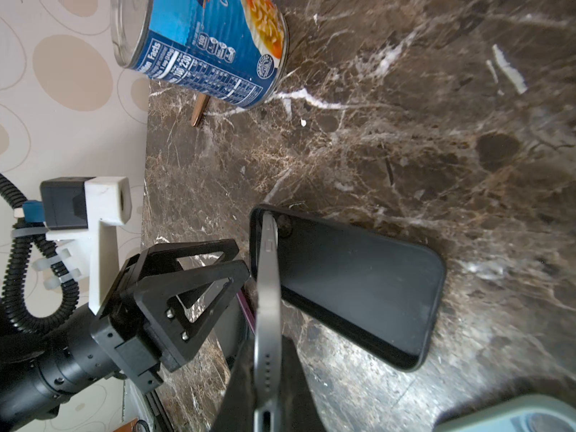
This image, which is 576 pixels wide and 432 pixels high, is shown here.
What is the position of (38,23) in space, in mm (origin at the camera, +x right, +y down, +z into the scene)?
(-374, -270, 331)

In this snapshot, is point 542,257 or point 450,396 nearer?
point 542,257

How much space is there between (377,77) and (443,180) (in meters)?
0.07

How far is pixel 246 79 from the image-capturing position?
0.19 metres

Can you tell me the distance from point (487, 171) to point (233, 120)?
8.56 inches

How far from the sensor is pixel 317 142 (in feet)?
0.62

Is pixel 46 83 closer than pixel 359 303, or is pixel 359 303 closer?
pixel 359 303

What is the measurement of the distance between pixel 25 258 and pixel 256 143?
0.19m

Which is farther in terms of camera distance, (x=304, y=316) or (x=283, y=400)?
(x=304, y=316)

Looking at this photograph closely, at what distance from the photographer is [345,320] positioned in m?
0.18

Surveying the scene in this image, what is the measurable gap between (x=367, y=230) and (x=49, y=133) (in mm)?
514

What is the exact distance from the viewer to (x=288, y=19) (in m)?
0.20

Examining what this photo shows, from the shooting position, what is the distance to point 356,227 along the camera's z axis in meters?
0.17

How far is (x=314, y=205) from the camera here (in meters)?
0.20

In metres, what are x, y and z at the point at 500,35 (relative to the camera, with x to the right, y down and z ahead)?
(0.101, -0.081, 0.123)

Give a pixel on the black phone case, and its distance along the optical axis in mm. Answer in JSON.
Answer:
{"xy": [354, 288], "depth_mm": 174}

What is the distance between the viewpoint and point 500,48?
0.12m

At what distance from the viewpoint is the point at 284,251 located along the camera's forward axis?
216mm
